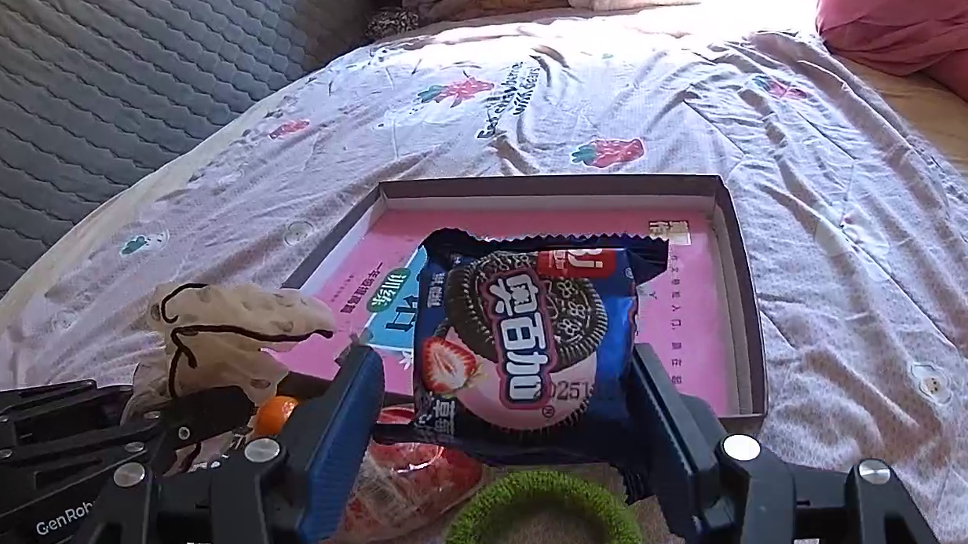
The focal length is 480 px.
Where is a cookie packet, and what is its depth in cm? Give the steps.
Pixel: (523, 351)
Endpoints: (415, 329), (630, 359)
Size in pixels = sqrt((630 - 415)**2 + (359 - 329)**2) = 217 px
Physical size ~ 5.0 cm
Depth = focal length * physical size / size in pixels = 480 * 5.0 / 217 = 11.1 cm
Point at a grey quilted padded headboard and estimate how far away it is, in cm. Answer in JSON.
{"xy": [126, 74], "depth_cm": 64.5}
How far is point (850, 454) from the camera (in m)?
0.171
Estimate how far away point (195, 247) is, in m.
0.445
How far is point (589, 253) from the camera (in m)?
0.119
